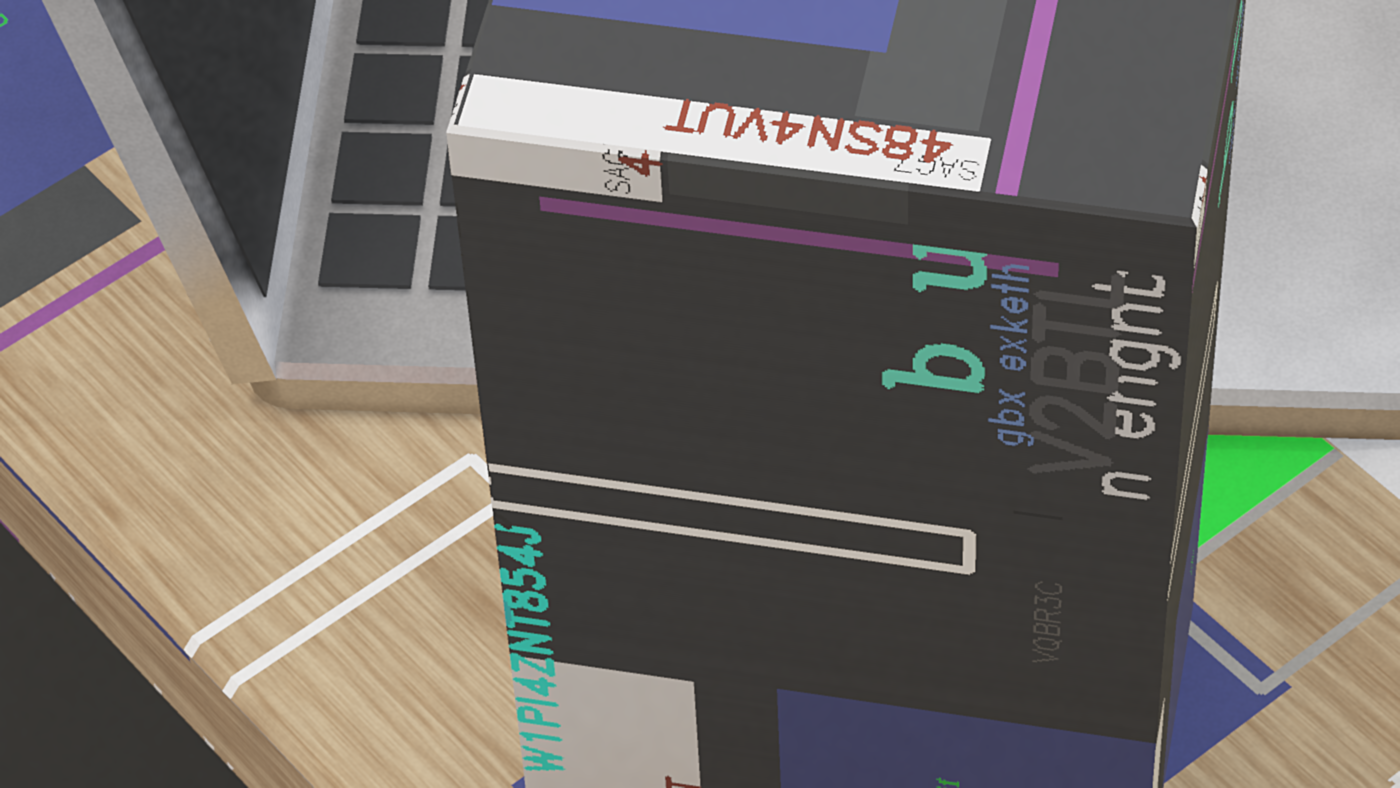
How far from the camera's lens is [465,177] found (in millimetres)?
568

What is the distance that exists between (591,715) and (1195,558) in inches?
4.06

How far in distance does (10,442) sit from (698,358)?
194mm

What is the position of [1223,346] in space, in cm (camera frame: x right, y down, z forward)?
(8.8, -0.8, 73.0)

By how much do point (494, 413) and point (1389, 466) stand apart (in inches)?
7.43

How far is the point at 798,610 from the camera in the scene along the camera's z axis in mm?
628

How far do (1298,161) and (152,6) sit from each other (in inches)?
7.97

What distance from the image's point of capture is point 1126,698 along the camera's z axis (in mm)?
629

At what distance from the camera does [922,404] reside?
1.922 ft

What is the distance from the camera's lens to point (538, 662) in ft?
2.14

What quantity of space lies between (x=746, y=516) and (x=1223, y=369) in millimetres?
141

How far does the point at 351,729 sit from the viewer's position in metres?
0.70

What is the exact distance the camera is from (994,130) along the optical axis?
55.8 cm

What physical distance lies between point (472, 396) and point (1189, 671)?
130mm

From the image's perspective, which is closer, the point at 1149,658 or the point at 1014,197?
the point at 1014,197

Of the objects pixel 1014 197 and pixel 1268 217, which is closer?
pixel 1014 197

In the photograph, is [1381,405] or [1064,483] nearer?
[1064,483]

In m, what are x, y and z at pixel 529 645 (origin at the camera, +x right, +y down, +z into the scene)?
(-0.025, 0.037, 0.649)

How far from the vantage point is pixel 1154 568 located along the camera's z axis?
1.981 ft

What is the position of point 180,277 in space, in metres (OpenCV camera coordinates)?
(-0.085, -0.019, 0.717)

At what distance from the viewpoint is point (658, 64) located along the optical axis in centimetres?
56.7

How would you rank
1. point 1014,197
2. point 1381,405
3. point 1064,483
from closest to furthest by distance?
point 1014,197 < point 1064,483 < point 1381,405

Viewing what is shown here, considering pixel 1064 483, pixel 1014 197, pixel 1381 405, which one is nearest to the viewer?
pixel 1014 197
